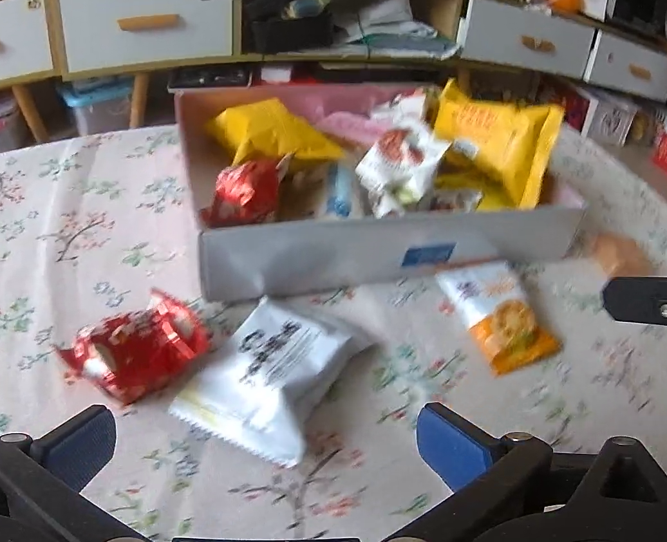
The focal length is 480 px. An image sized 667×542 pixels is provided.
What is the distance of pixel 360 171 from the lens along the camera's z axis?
297 mm

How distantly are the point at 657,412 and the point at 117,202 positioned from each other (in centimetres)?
37.9

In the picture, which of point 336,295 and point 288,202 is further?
point 288,202

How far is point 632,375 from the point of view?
24.6 centimetres

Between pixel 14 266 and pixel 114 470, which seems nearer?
pixel 114 470

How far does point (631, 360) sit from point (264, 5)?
0.958 m

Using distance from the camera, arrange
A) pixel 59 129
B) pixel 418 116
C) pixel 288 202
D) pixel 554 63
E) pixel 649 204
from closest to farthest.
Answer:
1. pixel 288 202
2. pixel 418 116
3. pixel 649 204
4. pixel 59 129
5. pixel 554 63

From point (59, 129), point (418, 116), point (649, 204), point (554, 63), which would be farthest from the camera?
point (554, 63)

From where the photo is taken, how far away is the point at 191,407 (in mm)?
204

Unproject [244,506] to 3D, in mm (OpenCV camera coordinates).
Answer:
(-34, 94, 174)

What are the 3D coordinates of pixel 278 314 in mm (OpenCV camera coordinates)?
(-27, 21, 234)

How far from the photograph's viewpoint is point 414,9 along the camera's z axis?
1.145m

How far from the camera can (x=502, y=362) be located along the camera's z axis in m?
0.238

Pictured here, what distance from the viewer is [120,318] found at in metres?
0.200

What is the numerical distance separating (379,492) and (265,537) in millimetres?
51

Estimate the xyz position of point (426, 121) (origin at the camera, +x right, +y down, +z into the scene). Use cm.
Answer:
(7.7, -11.9, 37.1)

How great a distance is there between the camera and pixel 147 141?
386 millimetres

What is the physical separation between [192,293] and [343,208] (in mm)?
99

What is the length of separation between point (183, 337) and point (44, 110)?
41.83 inches

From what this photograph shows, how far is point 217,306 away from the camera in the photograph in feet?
0.830

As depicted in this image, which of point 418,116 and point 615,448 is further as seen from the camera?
point 418,116

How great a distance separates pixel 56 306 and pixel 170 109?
38.96 inches

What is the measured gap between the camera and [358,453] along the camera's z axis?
199mm
